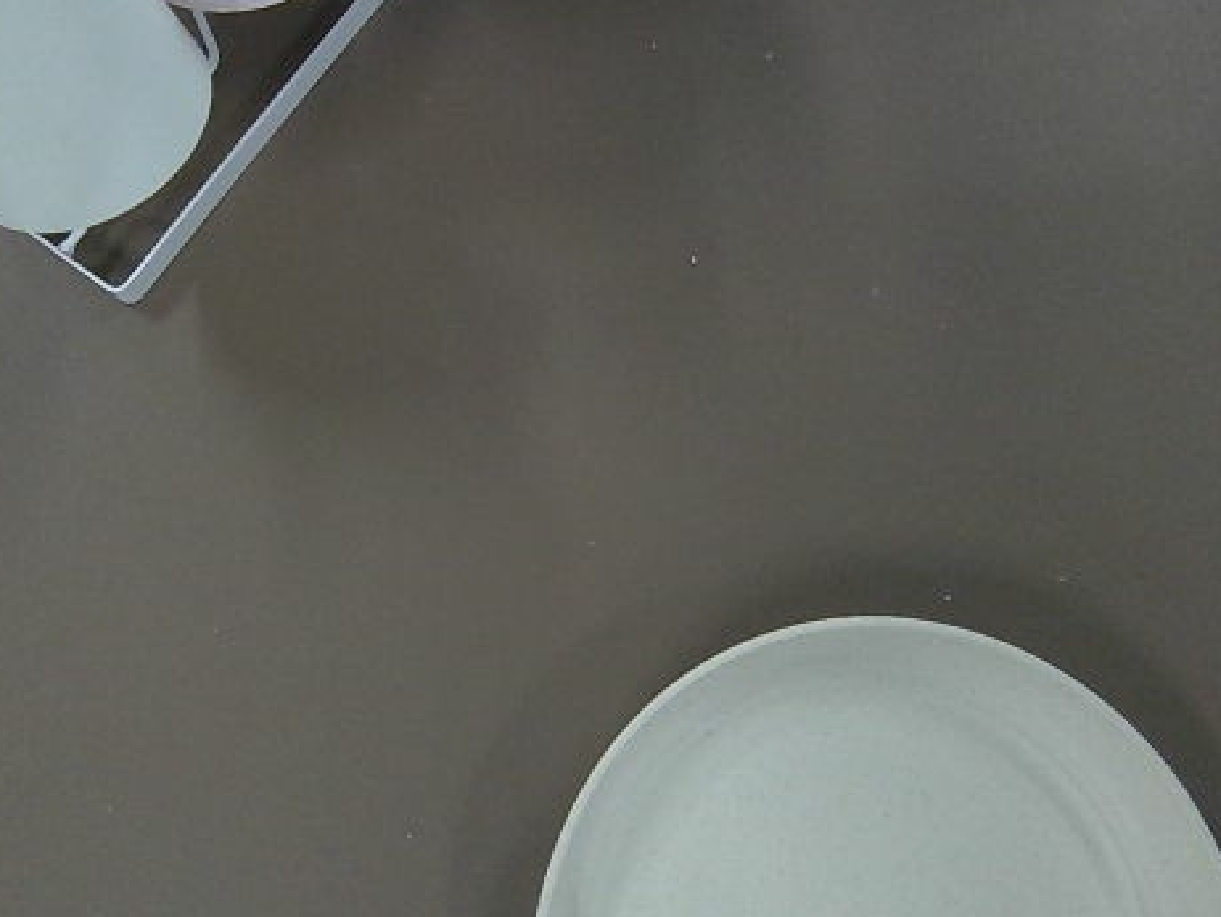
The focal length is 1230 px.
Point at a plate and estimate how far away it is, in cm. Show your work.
Location: (897, 844)
Endpoints: (566, 821), (1206, 821)
Size in the image = 1206 − 566 = 640 px
Physical size ≈ 18.4 cm
Distance = focal length × physical size ÷ size in the image = 1230 × 18.4 ÷ 640 = 35.4 cm
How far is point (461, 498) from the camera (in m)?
0.40
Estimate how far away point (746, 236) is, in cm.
40.9
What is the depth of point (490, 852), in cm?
37.4
